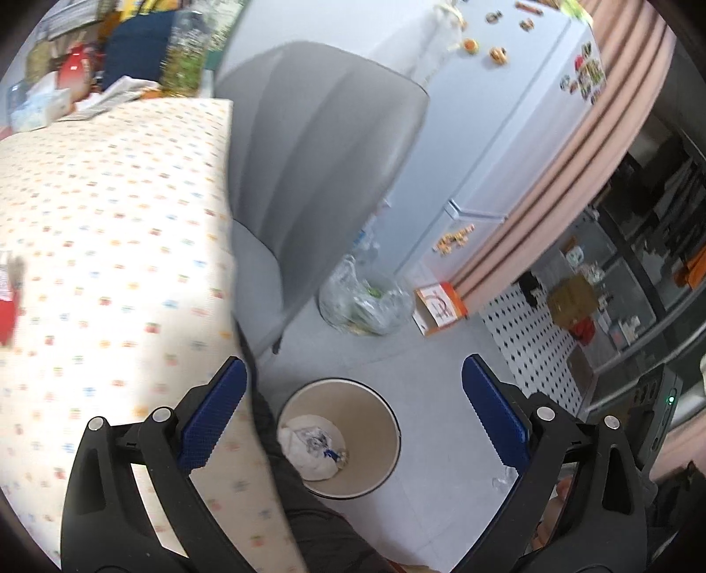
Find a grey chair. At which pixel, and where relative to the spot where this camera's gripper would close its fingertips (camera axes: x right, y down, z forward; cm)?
[317, 154], offset (-6.4, -27.2, 33.3)

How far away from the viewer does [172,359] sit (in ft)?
0.432

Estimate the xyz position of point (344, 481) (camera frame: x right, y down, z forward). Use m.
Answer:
(-0.018, 0.439, 0.481)

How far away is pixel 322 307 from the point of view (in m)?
1.040

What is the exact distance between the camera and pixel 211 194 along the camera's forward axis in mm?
231

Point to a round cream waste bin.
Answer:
[388, 414]

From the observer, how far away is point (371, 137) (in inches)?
15.19

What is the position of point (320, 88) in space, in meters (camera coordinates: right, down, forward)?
(-0.065, -0.388, 0.439)

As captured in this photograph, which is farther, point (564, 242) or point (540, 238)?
point (564, 242)

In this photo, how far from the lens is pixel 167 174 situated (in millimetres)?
218

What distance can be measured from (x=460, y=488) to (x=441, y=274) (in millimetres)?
992

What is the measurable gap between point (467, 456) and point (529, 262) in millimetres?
912

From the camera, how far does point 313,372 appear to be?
0.916 metres

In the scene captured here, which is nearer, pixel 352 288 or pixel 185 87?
pixel 185 87

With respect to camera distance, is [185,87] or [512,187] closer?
[185,87]

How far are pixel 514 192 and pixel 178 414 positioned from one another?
117.7 centimetres

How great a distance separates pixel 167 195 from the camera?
203 millimetres

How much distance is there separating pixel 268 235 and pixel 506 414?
1.981 feet

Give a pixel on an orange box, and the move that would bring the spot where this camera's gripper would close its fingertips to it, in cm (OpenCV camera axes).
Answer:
(441, 304), offset (42.4, 6.9, 111.8)

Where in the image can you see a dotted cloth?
(111, 221)

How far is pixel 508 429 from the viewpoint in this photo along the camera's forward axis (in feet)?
0.219

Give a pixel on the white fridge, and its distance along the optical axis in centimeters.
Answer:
[507,132], 62.4 centimeters
